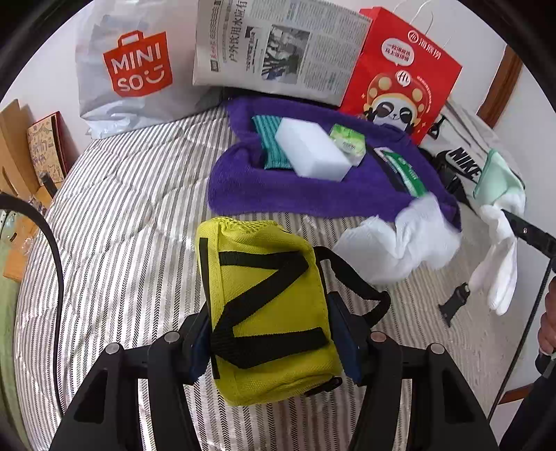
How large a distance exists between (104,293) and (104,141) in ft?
0.85

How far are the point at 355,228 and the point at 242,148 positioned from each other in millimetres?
140

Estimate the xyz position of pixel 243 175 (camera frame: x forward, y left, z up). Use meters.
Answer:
(0.179, 0.027, 0.058)

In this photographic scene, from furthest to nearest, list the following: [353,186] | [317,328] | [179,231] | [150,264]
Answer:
[353,186] → [179,231] → [150,264] → [317,328]

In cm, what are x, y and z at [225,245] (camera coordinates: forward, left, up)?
(11.5, 2.7, -0.2)

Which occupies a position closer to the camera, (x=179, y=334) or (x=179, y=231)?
(x=179, y=334)

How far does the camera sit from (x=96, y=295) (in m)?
0.13

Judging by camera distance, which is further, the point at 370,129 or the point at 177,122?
the point at 370,129

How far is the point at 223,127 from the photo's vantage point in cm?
28.4

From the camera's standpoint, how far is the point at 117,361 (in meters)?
0.05

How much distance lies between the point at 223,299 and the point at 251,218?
115 mm

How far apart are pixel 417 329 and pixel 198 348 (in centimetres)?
20.3

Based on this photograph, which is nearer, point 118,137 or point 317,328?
point 317,328

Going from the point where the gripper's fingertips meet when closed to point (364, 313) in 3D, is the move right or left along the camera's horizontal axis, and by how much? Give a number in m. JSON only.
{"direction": "right", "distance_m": 0.080}

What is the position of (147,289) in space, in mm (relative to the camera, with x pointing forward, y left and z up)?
(143, 100, -38)

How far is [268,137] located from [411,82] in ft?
1.07

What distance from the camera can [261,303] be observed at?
9.9 centimetres

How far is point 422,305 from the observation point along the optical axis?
18.4 cm

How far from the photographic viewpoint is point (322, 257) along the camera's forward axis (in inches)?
5.23

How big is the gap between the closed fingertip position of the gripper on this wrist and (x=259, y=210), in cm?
9.7

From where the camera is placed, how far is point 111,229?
16.2 cm

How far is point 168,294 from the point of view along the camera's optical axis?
0.481 feet

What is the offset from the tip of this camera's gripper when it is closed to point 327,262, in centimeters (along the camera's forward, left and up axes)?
(5.8, -4.8, 1.5)

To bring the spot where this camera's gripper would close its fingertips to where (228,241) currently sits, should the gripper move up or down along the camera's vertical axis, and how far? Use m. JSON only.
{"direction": "up", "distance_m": 0.034}

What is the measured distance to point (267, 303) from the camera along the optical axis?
10.0 cm

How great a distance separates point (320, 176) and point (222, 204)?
98 millimetres

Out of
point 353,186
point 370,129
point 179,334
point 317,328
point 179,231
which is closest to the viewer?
point 179,334
